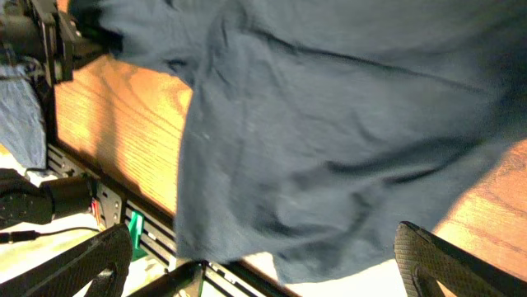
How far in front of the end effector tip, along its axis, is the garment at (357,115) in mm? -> 146
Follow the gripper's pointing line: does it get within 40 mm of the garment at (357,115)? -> No
